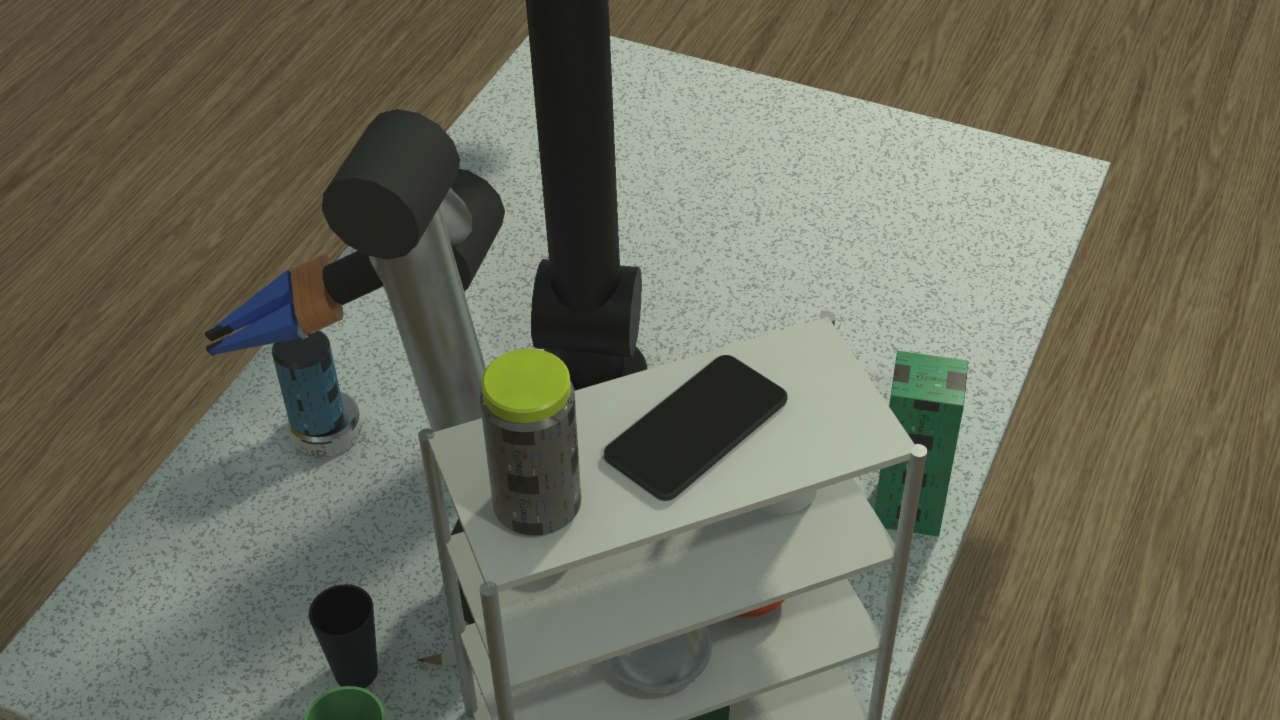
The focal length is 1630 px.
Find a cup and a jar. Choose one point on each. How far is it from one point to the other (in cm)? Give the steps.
Cup: pixel (351, 648), depth ≈ 165.9 cm
Jar: pixel (531, 441), depth ≈ 122.3 cm
Difference across the image ≈ 31.4 cm
Depth difference = 165.9 − 122.3 = 43.6 cm
Total distance = √(difference across the image² + depth difference²) = √(31.4² + 43.6²) = 53.7 cm
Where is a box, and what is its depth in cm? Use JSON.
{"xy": [929, 424], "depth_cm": 172.7}
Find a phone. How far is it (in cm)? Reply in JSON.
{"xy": [695, 427], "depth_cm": 138.0}
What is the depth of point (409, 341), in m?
1.503
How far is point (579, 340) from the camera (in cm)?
188.8
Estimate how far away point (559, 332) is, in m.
1.885
